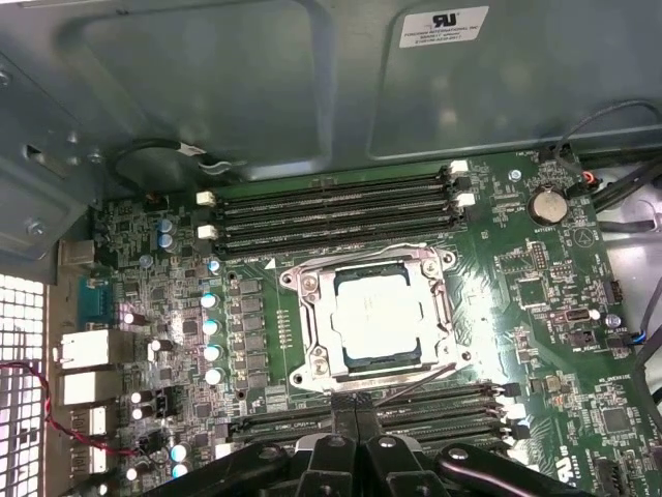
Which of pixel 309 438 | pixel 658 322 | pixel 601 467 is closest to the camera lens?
pixel 309 438

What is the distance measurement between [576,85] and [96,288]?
0.898 ft

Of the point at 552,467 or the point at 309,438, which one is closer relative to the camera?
the point at 309,438

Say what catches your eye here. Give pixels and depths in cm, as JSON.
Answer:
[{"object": "cpu", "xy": [378, 316], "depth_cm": 22.6}, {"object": "motherboard socket", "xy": [302, 312], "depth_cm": 23.1}]

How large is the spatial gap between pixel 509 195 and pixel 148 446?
0.24 metres

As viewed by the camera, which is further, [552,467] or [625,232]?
[625,232]

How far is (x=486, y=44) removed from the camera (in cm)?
16.1

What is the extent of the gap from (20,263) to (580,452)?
0.29m

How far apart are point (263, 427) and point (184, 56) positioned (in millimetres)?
179

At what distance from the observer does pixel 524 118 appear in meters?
0.22

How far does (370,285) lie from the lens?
23.0 centimetres

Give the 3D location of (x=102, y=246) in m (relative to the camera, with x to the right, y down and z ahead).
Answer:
(-0.127, -0.003, 0.228)

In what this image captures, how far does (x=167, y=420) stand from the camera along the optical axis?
22.1 centimetres

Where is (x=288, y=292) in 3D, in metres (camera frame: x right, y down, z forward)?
(-0.023, 0.023, 0.236)

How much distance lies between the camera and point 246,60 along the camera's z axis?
0.15 metres

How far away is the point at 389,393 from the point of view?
0.22 metres

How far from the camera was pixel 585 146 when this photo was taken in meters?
0.26

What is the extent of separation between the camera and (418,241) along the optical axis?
0.24 meters
